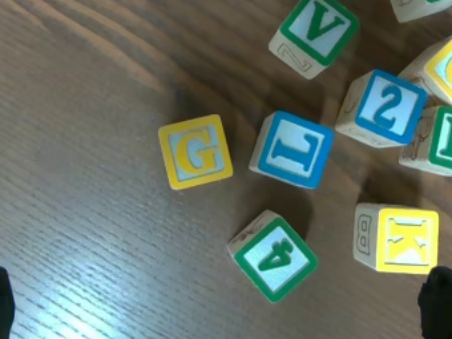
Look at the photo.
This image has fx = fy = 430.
Operator: What left-right shift would put the TCP in line with the yellow block near (x=197, y=157)? Reply in plain English.
Robot: 7 mm left to line up with the yellow block near (x=197, y=157).
